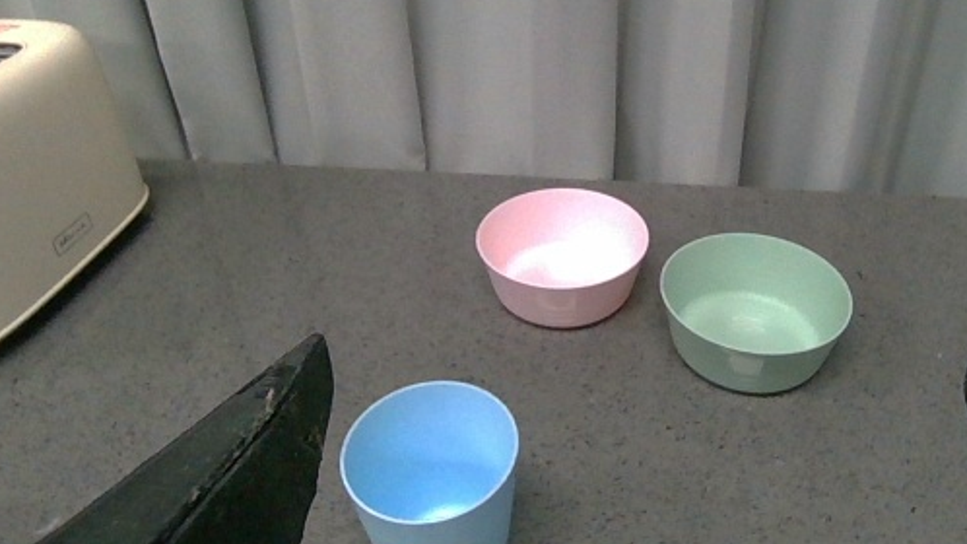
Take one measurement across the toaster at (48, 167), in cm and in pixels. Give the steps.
Physical size: about 19.8 cm
Opposite edges: (48, 22), (48, 298)
Size in pixels = 298 - 22 = 276 px
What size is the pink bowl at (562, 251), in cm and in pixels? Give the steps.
Physical size: about 11.2 cm
Opposite edges: (482, 258), (641, 258)
Size in pixels = 641 - 482 = 159 px
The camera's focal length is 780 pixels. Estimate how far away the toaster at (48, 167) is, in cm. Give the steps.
Depth = focal length * physical size / size in pixels = 780 * 19.8 / 276 = 56.0 cm
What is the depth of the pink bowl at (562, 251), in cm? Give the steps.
Depth = focal length * physical size / size in pixels = 780 * 11.2 / 159 = 54.9 cm
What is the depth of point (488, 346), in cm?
50.6
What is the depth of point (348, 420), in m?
0.45
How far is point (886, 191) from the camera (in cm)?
72.4
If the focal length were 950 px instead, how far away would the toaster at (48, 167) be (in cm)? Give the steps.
Depth = focal length * physical size / size in pixels = 950 * 19.8 / 276 = 68.2 cm
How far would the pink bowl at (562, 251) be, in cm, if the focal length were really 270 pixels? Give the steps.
Depth = focal length * physical size / size in pixels = 270 * 11.2 / 159 = 19.0 cm
